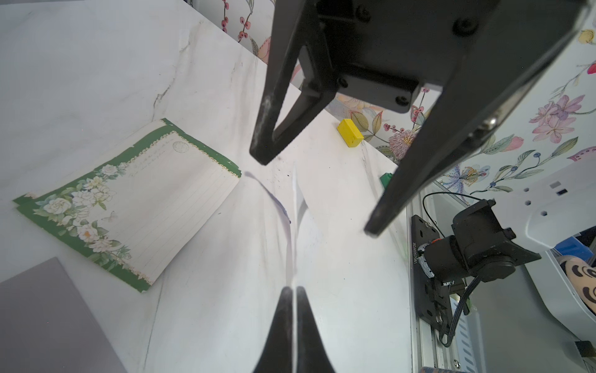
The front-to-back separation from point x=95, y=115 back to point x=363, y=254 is 3 inches.
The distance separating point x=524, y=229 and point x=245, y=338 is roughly 13 inches.
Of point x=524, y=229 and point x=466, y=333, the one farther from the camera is point x=466, y=333.
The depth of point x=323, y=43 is 4 inches.
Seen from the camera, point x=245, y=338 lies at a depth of 8 inches.
